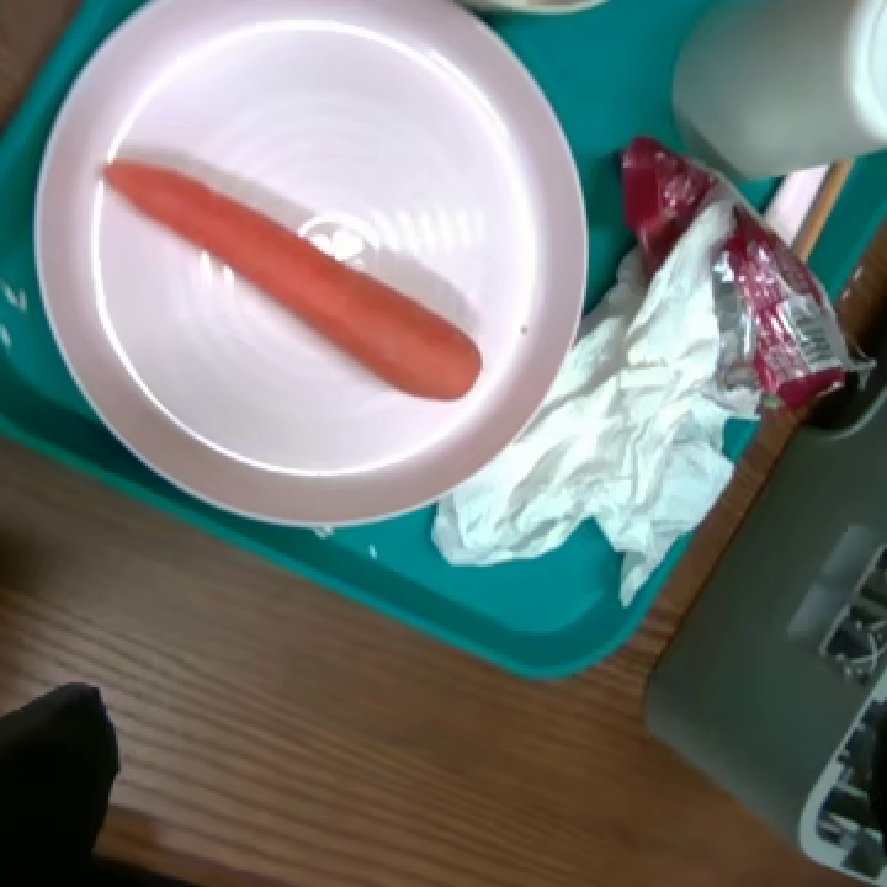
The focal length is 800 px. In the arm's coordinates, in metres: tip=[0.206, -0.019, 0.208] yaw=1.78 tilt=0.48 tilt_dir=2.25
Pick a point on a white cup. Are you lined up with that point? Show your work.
White cup: pixel (819, 82)
Going straight down, the gripper lands at: (237, 407)
Error right in the picture ~ 0.188 m
Error up in the picture ~ 0.111 m
Picture right, in the arm's axes = (cos(yaw), sin(yaw)) = (cos(1.78), sin(1.78)) = (-0.208, 0.978)
Picture up, in the arm's axes = (-sin(yaw), cos(yaw)) = (-0.978, -0.208)
Move = error right * picture right + error up * picture up = 0.188 * (-0.208, 0.978) + 0.111 * (-0.978, -0.208) = (-0.148, 0.161) m
Target = tip + move = (0.206, -0.019) + (-0.148, 0.161) = (0.058, 0.142) m
Length of the move = sqrt((-0.148)**2 + 0.161**2) = 0.219 m
Lined up (within 0.02 m)? 0.219 >= 0.02, so no
